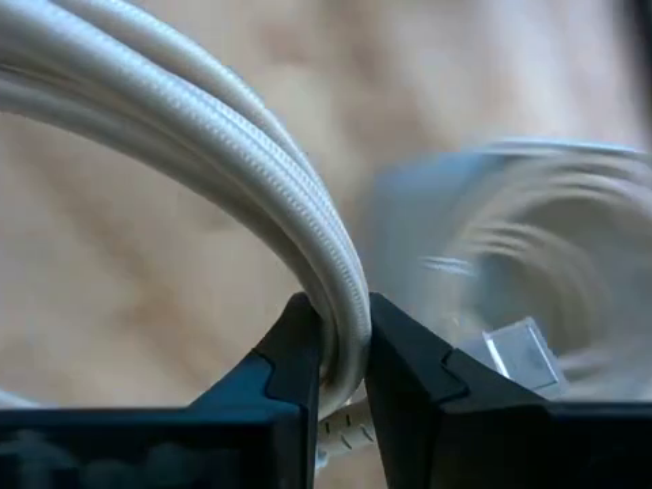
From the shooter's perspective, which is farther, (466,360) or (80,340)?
(80,340)

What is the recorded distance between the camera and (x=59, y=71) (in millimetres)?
64

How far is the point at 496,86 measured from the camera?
0.28 metres

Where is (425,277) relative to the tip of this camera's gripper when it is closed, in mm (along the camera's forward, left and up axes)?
(115, -44, 2)

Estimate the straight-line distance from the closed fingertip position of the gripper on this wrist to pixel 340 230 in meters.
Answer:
0.03

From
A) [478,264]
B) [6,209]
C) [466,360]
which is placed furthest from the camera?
[478,264]

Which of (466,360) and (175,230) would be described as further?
(175,230)

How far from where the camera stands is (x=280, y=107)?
0.704ft

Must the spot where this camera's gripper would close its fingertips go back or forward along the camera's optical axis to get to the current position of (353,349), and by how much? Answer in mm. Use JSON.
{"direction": "back", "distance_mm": 19}

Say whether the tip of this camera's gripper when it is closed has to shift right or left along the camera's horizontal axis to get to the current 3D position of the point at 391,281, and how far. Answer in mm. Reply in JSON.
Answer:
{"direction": "right", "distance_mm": 29}

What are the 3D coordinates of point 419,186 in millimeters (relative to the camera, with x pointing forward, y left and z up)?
(243, -50, 31)

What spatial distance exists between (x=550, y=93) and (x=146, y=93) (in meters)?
0.30

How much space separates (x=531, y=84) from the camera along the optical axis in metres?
0.29

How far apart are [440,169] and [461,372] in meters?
0.19

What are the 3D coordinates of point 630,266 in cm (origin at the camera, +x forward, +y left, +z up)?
(26.4, -17.8, -1.3)

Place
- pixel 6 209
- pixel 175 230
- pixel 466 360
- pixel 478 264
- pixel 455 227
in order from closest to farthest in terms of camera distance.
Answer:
pixel 466 360 < pixel 6 209 < pixel 175 230 < pixel 455 227 < pixel 478 264

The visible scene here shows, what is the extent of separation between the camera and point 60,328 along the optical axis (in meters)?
0.18

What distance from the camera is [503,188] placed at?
227 mm

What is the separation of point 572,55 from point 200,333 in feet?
0.99

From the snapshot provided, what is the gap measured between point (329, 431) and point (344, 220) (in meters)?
0.14

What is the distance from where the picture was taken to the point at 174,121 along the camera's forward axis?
0.07 metres

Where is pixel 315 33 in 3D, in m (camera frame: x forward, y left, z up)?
(0.219, 0.005, 0.105)

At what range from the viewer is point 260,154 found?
0.243 feet

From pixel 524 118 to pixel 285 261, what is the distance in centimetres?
26.2

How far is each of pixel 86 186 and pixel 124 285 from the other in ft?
0.15

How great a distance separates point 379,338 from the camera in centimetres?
8.8

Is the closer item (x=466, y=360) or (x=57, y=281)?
(x=466, y=360)
